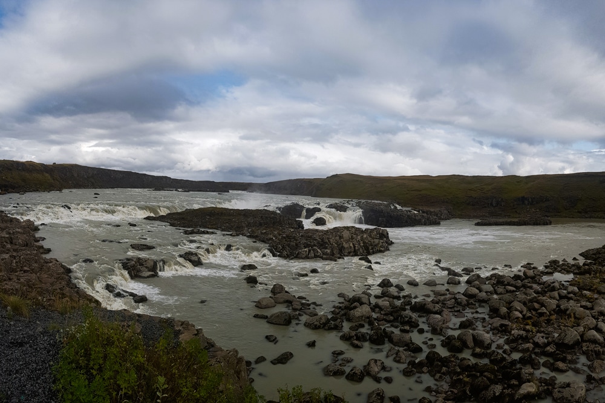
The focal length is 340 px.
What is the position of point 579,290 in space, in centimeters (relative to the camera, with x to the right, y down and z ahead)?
(1769, 571, 2177)

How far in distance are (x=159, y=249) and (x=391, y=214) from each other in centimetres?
4780

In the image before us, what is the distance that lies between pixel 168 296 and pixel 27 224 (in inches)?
1016

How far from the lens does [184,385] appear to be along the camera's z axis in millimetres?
6898

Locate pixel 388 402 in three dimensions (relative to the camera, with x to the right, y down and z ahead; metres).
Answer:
(2.75, 6.40, 10.88)

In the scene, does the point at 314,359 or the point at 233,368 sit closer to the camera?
the point at 233,368

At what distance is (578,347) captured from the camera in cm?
1386

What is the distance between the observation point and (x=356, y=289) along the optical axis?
23.6 metres

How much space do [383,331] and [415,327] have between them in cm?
205

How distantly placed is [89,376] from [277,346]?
880 centimetres

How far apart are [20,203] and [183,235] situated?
99.8 feet

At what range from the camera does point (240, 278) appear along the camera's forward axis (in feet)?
84.0

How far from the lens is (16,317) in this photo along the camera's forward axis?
35.7ft

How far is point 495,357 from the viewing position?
12930 mm

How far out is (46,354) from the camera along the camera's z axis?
8352mm

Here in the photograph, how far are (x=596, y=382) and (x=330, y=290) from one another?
14.3 metres

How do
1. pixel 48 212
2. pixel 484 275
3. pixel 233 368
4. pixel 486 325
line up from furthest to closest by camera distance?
pixel 48 212 > pixel 484 275 > pixel 486 325 > pixel 233 368

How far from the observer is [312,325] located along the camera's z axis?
661 inches

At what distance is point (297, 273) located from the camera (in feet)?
90.1

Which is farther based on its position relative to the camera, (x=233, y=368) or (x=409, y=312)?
(x=409, y=312)

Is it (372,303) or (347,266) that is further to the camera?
(347,266)

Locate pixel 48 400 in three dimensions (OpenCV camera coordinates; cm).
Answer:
(-508, 399, 682)

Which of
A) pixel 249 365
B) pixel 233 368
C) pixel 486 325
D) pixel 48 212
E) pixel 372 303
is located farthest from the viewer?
pixel 48 212
